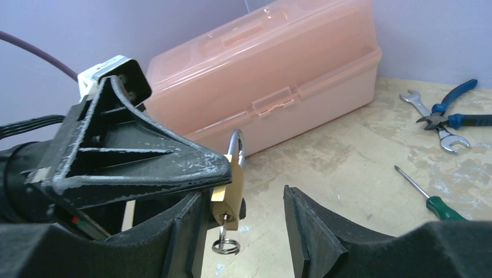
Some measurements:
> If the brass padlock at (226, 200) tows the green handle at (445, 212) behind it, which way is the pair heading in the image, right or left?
Left
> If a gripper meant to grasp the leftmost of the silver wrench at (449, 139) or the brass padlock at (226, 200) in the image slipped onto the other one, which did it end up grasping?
The silver wrench
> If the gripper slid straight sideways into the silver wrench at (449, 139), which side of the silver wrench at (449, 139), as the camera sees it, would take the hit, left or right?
Left
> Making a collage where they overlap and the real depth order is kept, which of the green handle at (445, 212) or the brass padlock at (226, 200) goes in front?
The brass padlock
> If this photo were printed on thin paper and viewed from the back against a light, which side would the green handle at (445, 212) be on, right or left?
Left
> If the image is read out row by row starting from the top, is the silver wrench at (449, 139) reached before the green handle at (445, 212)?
Yes
